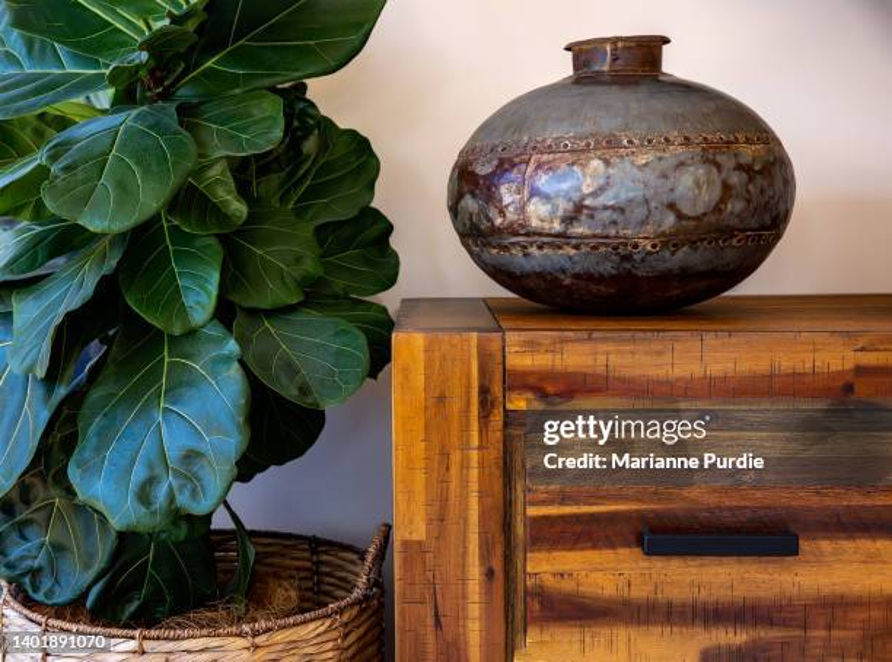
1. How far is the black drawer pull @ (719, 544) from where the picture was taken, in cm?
About 130.1 cm from the camera.
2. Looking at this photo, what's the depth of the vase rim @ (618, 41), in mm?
1445 mm or so.
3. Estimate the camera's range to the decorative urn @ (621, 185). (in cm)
Looks like 134.9 cm.
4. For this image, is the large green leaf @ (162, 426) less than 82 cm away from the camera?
No
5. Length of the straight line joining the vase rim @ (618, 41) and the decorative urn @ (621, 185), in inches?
About 7.2 in apart.
